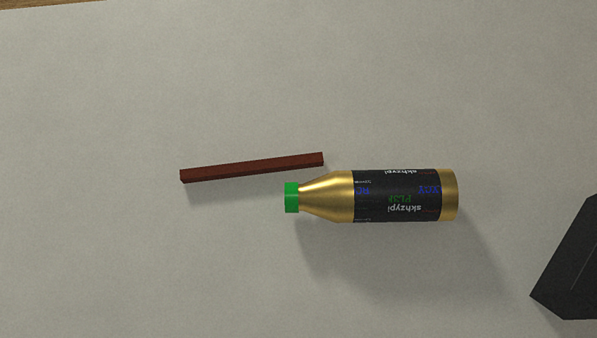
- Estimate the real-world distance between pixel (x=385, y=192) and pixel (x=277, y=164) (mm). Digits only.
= 116
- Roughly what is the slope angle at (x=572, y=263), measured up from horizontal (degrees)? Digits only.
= 90
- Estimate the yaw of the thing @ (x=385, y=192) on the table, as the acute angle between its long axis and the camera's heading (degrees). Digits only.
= 88
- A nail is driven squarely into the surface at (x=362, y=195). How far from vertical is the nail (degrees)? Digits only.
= 14
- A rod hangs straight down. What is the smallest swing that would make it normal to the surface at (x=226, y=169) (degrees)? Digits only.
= 1
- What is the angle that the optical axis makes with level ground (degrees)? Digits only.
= 71
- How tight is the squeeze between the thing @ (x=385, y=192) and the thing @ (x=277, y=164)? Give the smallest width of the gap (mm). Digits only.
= 19
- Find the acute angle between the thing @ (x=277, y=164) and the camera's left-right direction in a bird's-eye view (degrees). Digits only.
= 7
